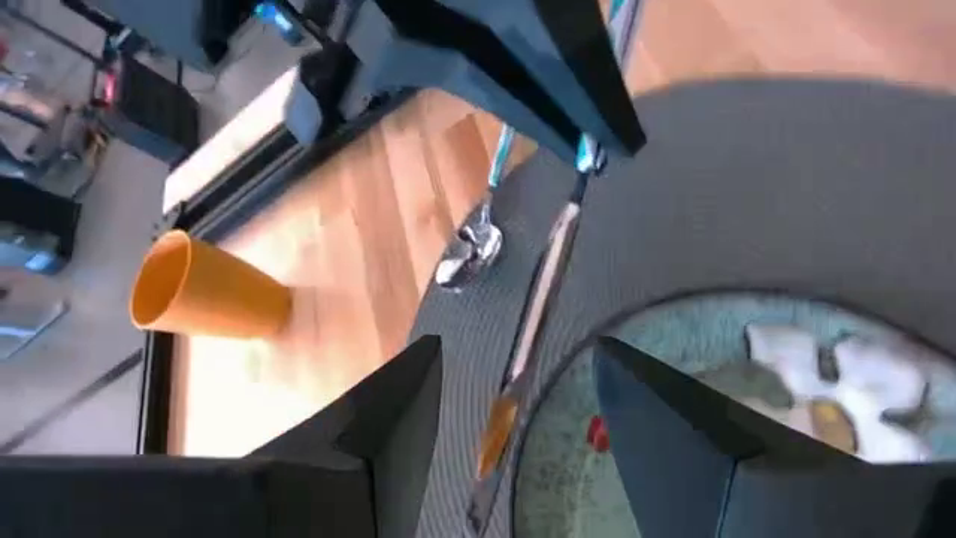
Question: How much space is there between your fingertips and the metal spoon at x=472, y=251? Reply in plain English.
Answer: The distance from the fingertips to the metal spoon at x=472, y=251 is 238mm.

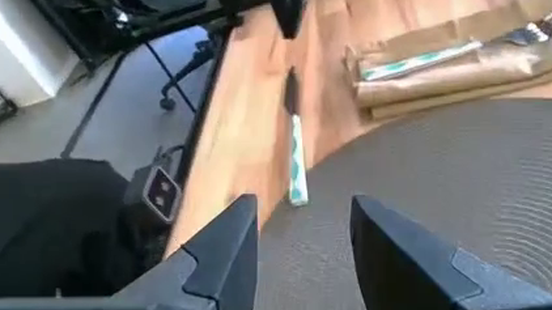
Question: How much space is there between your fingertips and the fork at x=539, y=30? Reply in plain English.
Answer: The distance from the fingertips to the fork at x=539, y=30 is 408mm.

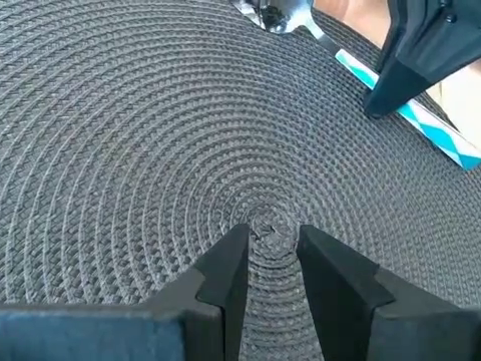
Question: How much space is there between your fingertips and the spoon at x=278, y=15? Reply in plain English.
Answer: The distance from the fingertips to the spoon at x=278, y=15 is 168mm.

